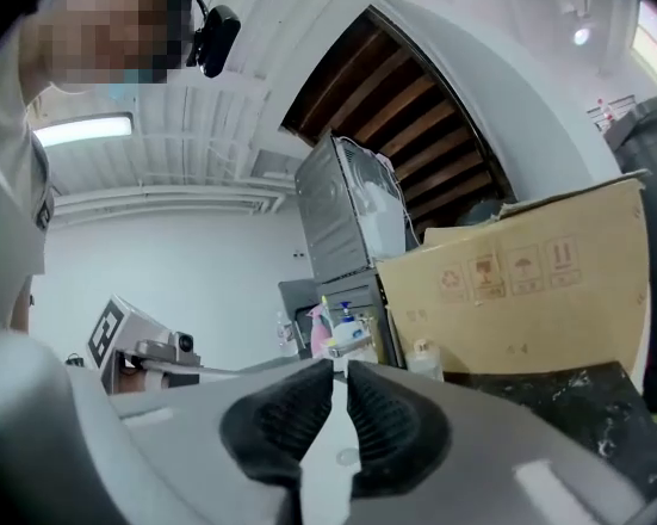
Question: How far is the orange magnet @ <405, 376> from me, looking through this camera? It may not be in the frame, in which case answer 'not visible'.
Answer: not visible

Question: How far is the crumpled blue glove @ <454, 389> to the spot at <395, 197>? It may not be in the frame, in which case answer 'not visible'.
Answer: not visible

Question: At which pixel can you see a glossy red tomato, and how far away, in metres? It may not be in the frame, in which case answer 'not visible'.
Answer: not visible

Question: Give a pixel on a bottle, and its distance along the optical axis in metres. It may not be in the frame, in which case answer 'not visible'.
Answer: <422, 357>, 0.28 m

